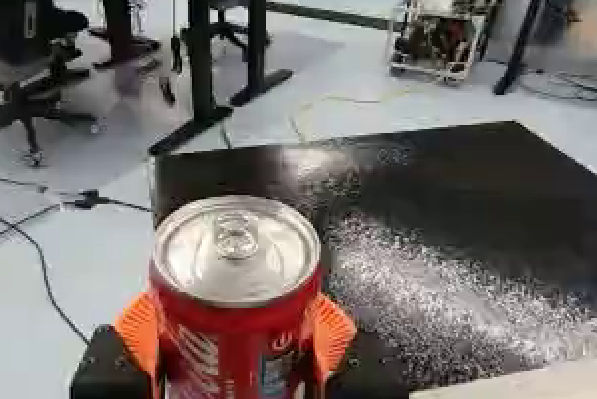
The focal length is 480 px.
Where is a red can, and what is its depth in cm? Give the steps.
Location: (233, 272)
Endpoints: (163, 336), (308, 336)
Size in pixels = 308 - 163 = 145 px
True size ≈ 4.7 cm
Depth = focal length × true size / size in pixels = 480 × 4.7 / 145 = 15.6 cm
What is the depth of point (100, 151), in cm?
219.8
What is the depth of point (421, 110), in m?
2.57
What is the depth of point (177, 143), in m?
2.25
